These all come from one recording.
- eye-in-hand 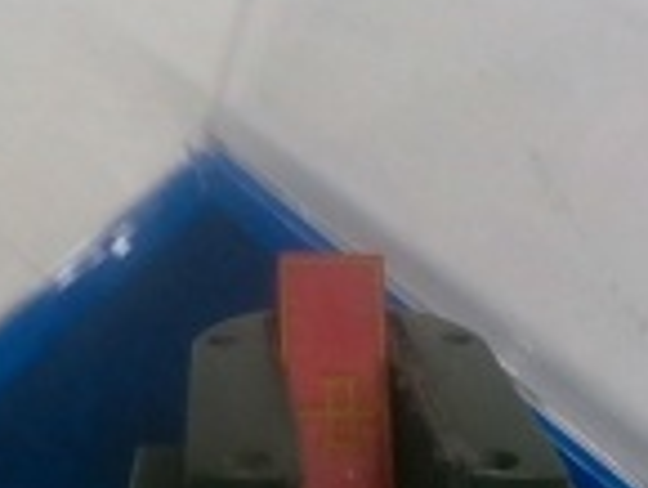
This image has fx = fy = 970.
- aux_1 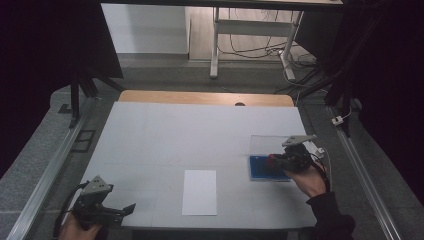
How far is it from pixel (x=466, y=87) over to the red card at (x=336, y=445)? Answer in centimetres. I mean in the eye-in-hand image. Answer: 13.1
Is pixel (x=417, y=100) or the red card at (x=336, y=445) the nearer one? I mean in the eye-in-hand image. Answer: red card at (x=336, y=445)
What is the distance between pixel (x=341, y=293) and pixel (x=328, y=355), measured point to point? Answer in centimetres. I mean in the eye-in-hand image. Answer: 0.9
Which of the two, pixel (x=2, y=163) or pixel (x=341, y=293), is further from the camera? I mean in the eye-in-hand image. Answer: pixel (x=2, y=163)
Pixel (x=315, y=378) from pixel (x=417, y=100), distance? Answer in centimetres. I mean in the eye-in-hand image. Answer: 12.1
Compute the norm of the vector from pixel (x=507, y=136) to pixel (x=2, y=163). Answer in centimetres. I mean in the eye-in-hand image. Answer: 10.3
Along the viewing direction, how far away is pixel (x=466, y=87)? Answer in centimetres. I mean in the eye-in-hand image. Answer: 20.9
